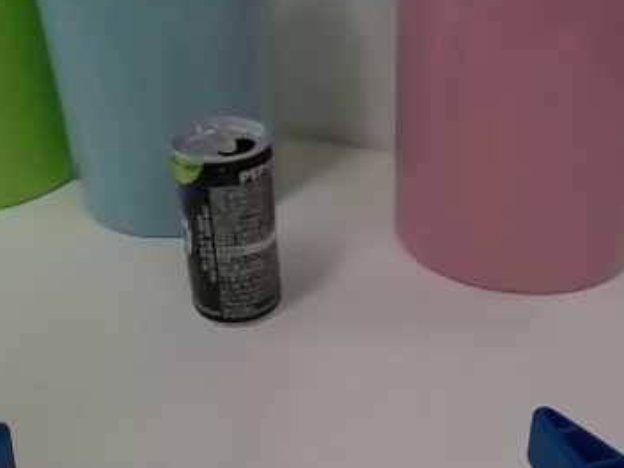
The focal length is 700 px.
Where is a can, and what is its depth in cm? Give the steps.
Location: (229, 218)
Edges: (219, 117), (232, 322)
Apparent span = sqrt((232 - 219)^2 + (322 - 117)^2) = 205 px
Actual span ≈ 11.2 cm
Distance from the camera = focal length * actual span / apparent span = 700 * 11.2 / 205 = 38.2 cm
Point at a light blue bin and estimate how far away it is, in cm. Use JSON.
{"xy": [153, 39], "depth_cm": 40.8}
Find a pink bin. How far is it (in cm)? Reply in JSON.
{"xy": [550, 57], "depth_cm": 32.5}
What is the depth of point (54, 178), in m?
0.551
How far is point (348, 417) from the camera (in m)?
0.325
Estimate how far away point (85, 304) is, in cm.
41.6
